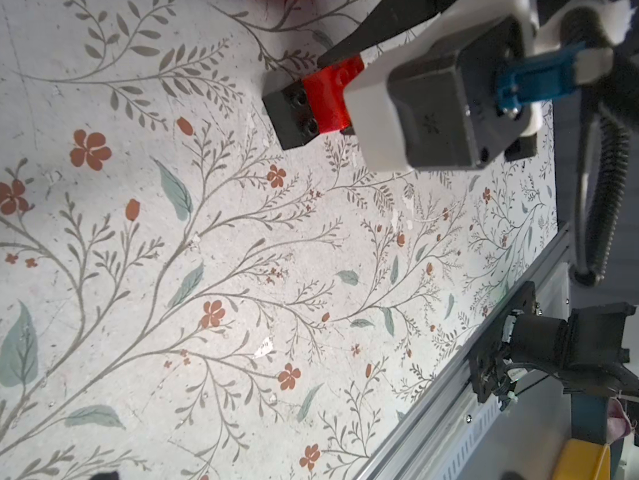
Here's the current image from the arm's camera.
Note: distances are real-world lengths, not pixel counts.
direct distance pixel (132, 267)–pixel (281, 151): 112 millimeters
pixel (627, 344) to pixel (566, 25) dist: 406 millimeters
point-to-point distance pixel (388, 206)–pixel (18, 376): 265 millimeters
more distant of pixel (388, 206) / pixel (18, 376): Pixel (388, 206)
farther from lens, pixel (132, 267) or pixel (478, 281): Pixel (478, 281)
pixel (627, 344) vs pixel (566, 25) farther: Pixel (627, 344)
